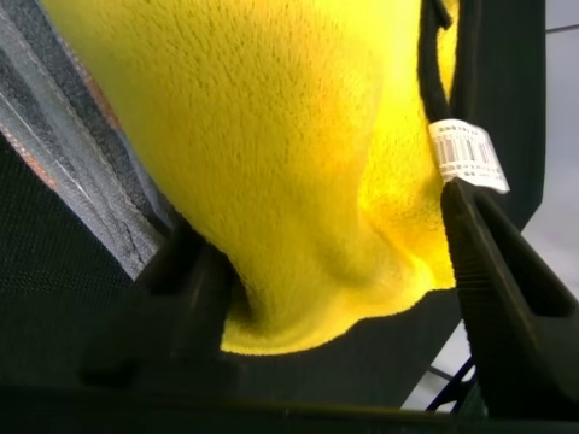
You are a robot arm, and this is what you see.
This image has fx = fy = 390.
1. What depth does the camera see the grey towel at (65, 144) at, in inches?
4.8 inches
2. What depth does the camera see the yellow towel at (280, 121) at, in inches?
3.4 inches
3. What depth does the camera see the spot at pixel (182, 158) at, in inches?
3.4 inches
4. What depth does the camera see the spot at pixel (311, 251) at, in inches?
4.1 inches
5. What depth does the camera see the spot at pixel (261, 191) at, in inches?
3.6 inches
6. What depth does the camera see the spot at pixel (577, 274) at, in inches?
23.8 inches
